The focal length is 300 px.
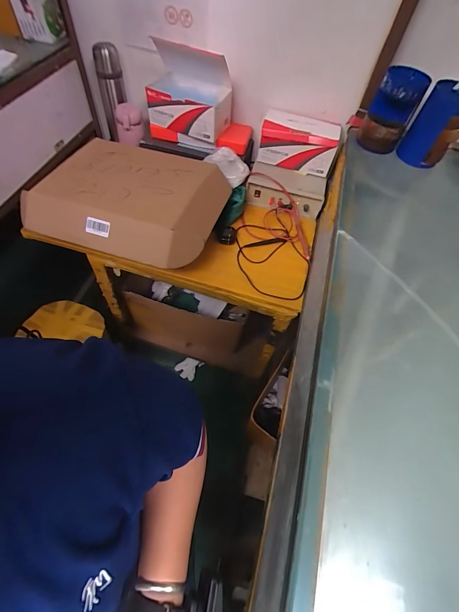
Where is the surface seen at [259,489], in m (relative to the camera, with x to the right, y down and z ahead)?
(0.086, 0.518, 0.844)

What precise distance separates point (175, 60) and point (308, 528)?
90.4 centimetres

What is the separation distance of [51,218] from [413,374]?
0.778 metres

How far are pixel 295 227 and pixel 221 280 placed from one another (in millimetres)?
251

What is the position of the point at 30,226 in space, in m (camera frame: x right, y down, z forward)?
(-0.415, -0.165, 0.621)

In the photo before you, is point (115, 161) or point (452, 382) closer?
point (452, 382)

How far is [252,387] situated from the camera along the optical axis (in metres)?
1.015

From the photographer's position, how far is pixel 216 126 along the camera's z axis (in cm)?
71.9

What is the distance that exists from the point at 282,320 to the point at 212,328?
297mm

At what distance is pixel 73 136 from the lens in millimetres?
809

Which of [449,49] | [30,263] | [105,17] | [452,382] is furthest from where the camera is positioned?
[30,263]

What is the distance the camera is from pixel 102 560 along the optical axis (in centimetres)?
20.5

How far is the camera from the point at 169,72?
739mm

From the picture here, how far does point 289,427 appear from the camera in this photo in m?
0.470

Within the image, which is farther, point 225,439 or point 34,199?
point 225,439

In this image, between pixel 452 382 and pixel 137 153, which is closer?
pixel 452 382

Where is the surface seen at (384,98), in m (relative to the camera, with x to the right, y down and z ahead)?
(0.307, -0.410, 0.590)

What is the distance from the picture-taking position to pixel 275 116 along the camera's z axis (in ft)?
2.420

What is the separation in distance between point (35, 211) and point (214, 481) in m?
0.897

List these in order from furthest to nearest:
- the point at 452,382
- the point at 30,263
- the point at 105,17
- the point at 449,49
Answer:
the point at 30,263
the point at 105,17
the point at 449,49
the point at 452,382

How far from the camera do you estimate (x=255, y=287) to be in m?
0.672

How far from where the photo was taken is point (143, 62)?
756 millimetres

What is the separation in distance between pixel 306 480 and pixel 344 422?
15.66 inches
